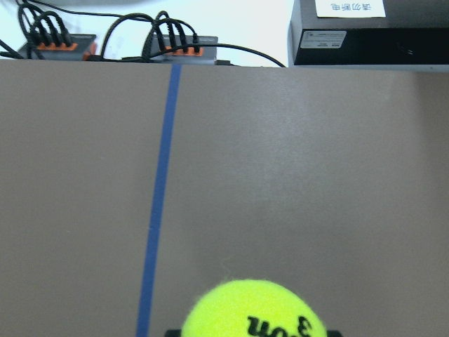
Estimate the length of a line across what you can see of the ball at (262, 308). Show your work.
Actual size ≈ 5.2 cm
Edge pixels: (193, 308), (309, 308)
Apparent size = 309 - 193 = 116 px
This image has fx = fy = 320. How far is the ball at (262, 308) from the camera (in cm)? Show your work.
Depth = focal length * actual size / apparent size = 320 * 5.2 / 116 = 14.3 cm
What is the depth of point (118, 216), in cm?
30.9
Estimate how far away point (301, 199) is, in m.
0.300
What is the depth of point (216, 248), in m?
0.293
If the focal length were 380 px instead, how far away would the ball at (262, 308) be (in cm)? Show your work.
Depth = focal length * actual size / apparent size = 380 * 5.2 / 116 = 17.0 cm
